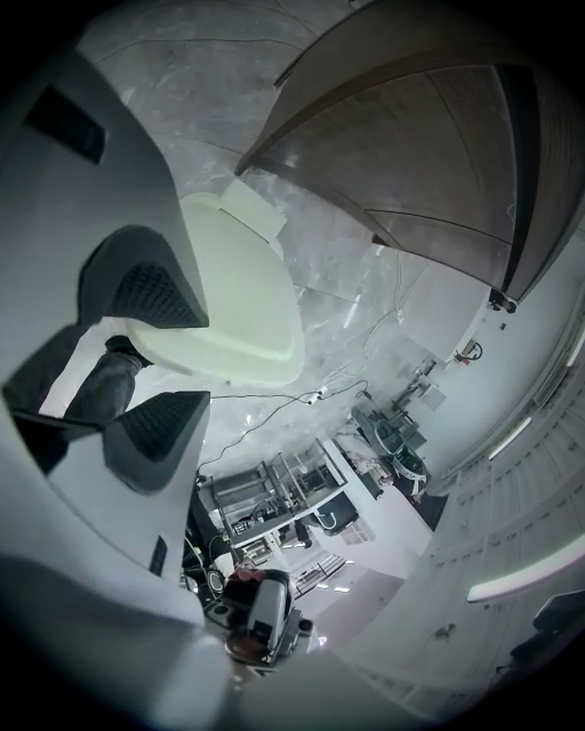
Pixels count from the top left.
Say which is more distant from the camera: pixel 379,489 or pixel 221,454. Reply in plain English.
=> Between pixel 379,489 and pixel 221,454, the more distant from the lens is pixel 379,489.
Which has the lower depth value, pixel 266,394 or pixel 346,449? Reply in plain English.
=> Out of pixel 266,394 and pixel 346,449, closest to the camera is pixel 266,394.
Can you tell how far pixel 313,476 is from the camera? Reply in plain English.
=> Along the camera's viewing axis, pixel 313,476 is 7.6 feet out.
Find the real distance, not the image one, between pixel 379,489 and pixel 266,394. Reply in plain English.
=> A string stretched from pixel 379,489 to pixel 266,394 would measure 9.9 feet.
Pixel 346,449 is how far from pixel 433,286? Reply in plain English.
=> As the crow flies, pixel 433,286 to pixel 346,449 is 8.4 feet.
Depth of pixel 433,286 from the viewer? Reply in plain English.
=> The z-distance from the camera to pixel 433,286 is 3.7 feet.
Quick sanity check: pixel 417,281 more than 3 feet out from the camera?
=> Yep
